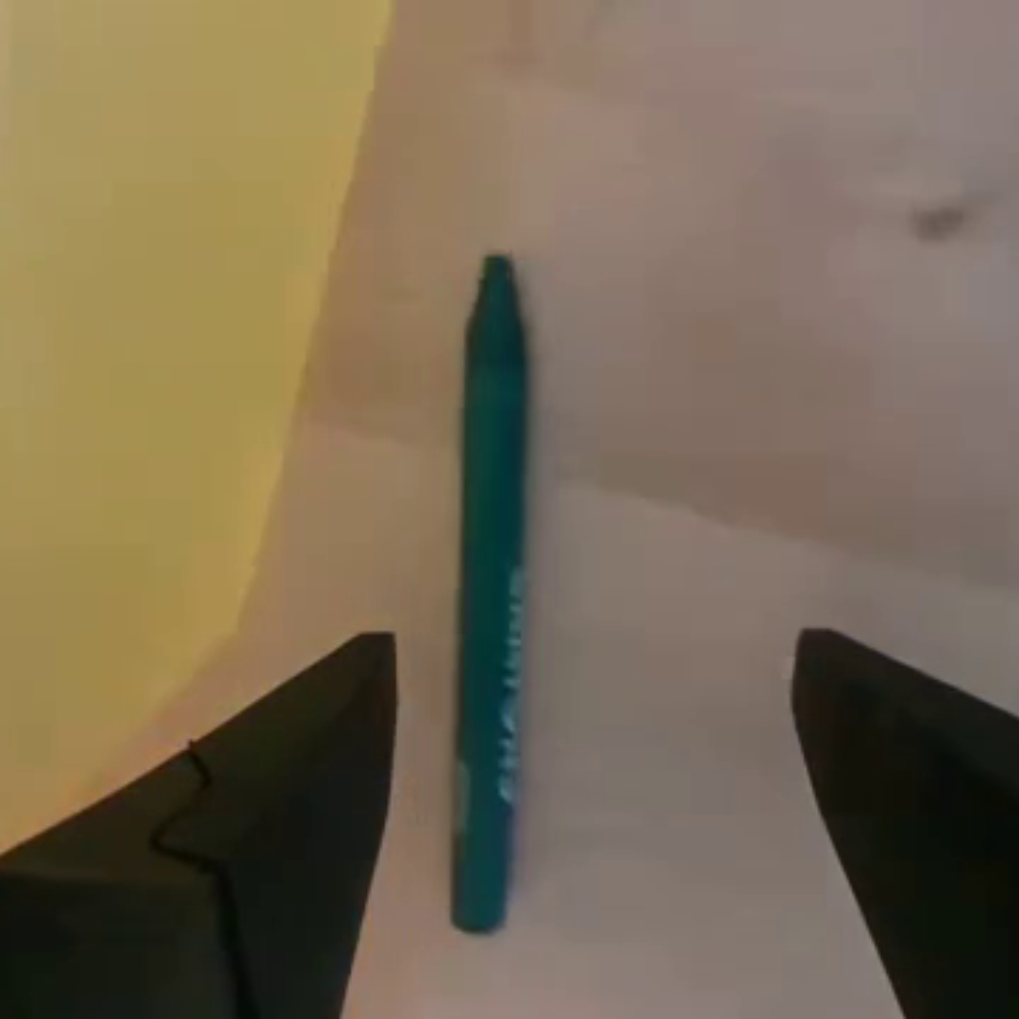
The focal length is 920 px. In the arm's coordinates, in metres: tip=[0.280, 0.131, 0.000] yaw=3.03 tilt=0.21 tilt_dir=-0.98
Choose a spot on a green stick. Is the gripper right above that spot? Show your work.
Green stick: pixel (488, 593)
Spot straight below the gripper: (605, 650)
Offset right in the picture: about -0.016 m
Offset up in the picture: about 0.007 m
Picture right, in the arm's axes = (cos(yaw), sin(yaw)) = (cos(3.03), sin(3.03)) = (-0.994, 0.111)
Picture up, in the arm's axes = (-sin(yaw), cos(yaw)) = (-0.111, -0.994)
Move = offset right * picture right + offset up * picture up = -0.016 * (-0.994, 0.111) + 0.007 * (-0.111, -0.994) = (0.015, -0.009) m
Target = tip + move = (0.280, 0.131) + (0.015, -0.009) = (0.295, 0.122) m
Distance to move = sqrt(0.015^2 + (-0.009)^2) = 0.017 m
Lined up (within 0.02 m)? 0.017 < 0.02, so yes
